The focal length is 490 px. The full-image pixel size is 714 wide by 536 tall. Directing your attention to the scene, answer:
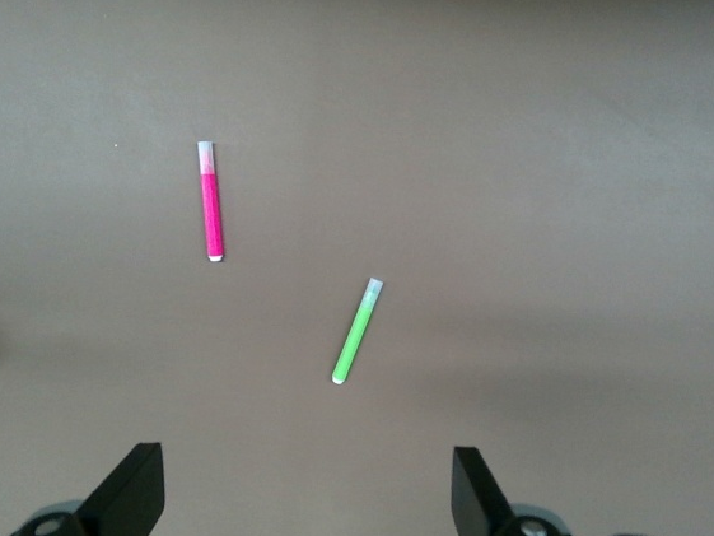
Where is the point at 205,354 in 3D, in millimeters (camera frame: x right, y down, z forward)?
(-181, 103, 581)

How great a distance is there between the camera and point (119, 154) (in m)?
0.55

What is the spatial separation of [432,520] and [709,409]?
370mm

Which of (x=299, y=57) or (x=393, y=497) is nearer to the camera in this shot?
(x=299, y=57)

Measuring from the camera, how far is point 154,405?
1.927ft

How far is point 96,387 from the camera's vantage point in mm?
582

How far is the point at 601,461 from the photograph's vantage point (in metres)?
0.61

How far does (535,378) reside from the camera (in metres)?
0.60

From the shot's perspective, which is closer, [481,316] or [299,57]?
[299,57]

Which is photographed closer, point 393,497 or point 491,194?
point 491,194

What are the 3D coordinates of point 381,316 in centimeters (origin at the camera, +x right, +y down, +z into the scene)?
(2.8, 5.7, 58.1)

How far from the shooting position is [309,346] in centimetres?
58.3

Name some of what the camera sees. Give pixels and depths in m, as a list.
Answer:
- green pen (358, 331): 0.577 m
- magenta-pink pen (210, 200): 0.550 m

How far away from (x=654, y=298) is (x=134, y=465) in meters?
0.62

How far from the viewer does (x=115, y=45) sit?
53.1cm

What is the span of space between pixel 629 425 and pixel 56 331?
0.71 m

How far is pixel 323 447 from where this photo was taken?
23.66 inches

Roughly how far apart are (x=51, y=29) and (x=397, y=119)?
38.8 cm
